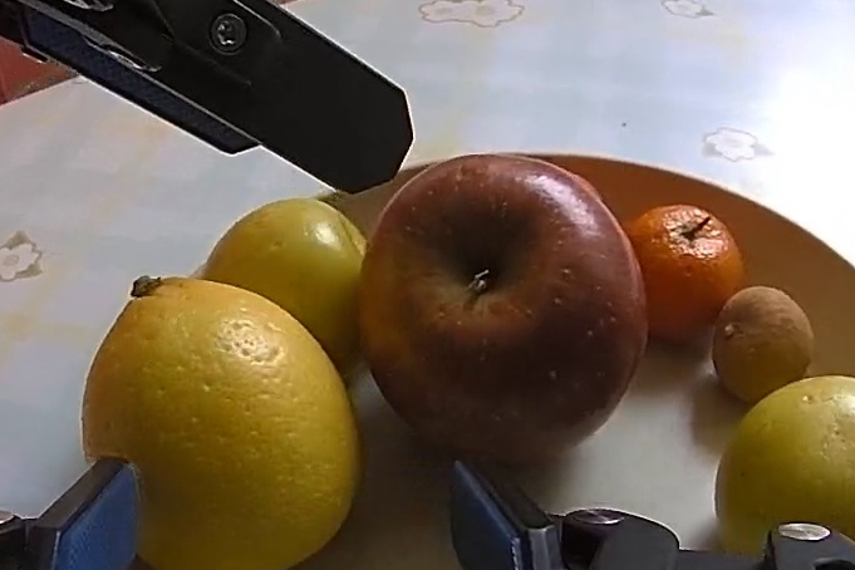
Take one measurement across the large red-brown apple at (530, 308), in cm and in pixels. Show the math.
Actual size ≈ 5.9 cm
Edges: (359, 308), (644, 308)
Size in pixels = 644 - 359 = 285 px
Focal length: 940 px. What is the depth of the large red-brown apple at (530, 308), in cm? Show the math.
Distance = focal length × actual size / size in pixels = 940 × 5.9 / 285 = 19.5 cm
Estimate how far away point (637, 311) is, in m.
0.184
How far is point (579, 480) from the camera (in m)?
0.212
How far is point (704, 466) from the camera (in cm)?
20.8
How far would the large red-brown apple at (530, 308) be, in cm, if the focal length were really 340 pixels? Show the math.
Distance = focal length × actual size / size in pixels = 340 × 5.9 / 285 = 7.0 cm
